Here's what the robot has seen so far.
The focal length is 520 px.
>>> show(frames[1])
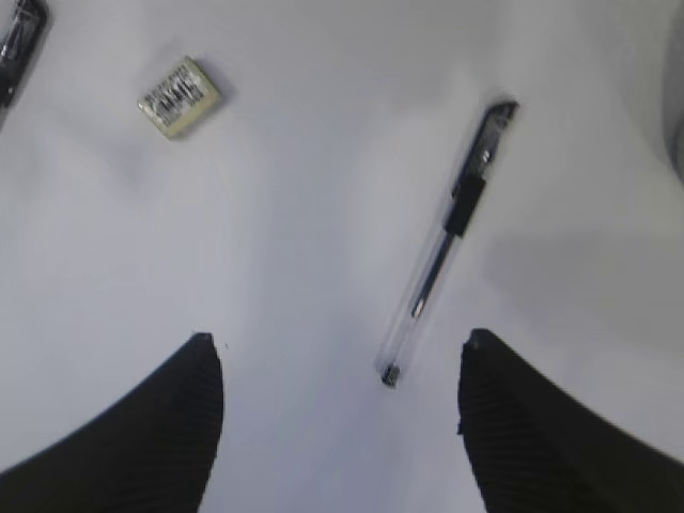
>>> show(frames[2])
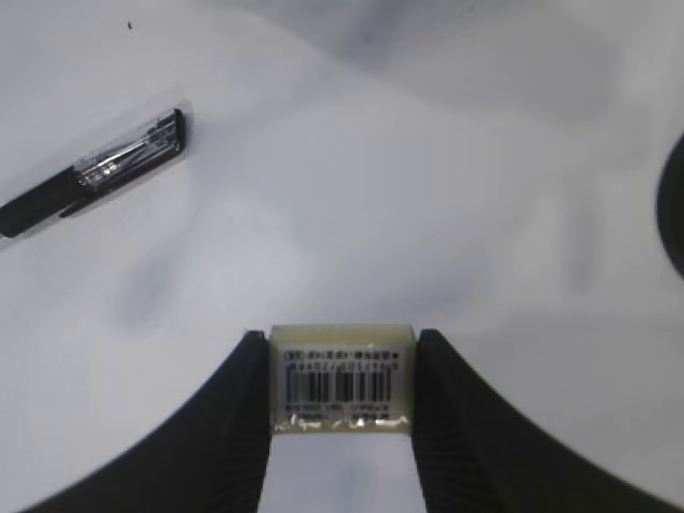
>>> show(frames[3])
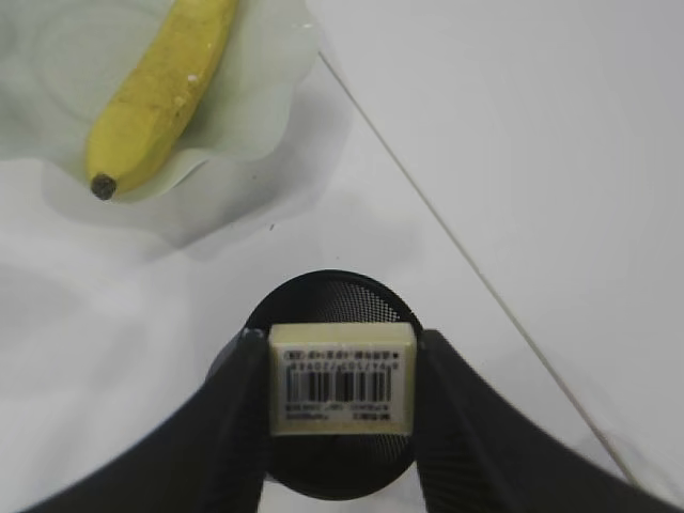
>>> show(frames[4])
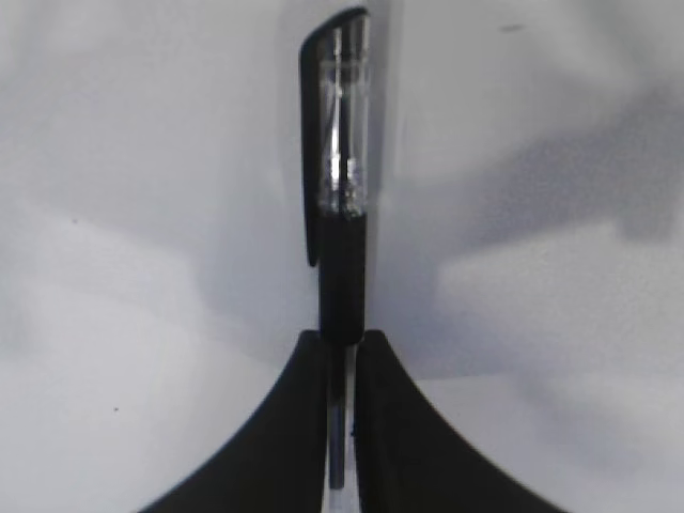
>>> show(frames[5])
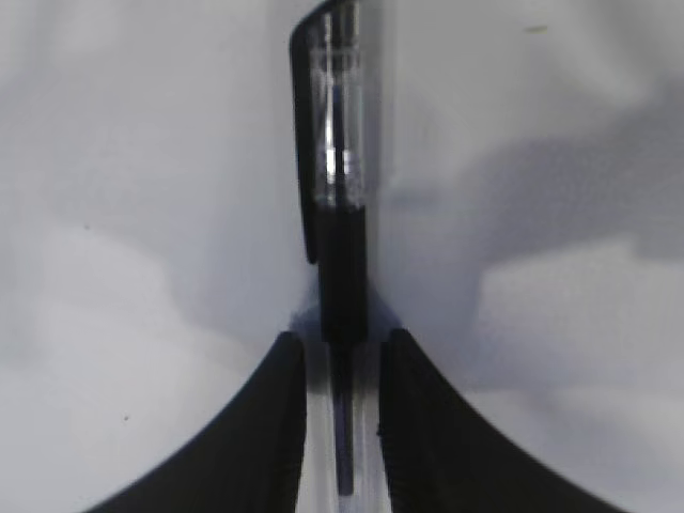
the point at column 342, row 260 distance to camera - 10.6 cm
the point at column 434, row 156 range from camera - 10.3 cm
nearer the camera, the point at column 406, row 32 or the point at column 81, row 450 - The point at column 406, row 32
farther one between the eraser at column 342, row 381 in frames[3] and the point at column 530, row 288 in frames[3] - The point at column 530, row 288 in frames[3]
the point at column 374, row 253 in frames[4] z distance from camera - 11.5 cm
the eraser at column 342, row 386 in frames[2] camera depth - 11.3 cm
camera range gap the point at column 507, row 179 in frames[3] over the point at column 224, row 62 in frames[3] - 6.9 cm
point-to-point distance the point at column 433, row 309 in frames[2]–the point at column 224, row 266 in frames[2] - 7.8 cm
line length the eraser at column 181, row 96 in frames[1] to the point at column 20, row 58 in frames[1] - 7.6 cm
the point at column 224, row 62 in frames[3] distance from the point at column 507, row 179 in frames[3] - 22.2 cm
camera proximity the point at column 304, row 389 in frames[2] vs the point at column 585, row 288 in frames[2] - The point at column 304, row 389 in frames[2]
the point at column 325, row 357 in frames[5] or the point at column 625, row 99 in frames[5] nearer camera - The point at column 625, row 99 in frames[5]
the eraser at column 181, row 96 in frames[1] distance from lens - 24.1 cm
